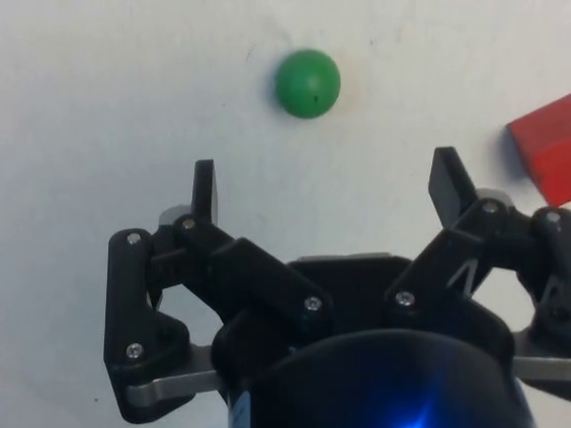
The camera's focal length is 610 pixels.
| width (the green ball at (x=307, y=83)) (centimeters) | 4.2 |
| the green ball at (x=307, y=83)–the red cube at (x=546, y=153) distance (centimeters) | 16.0 |
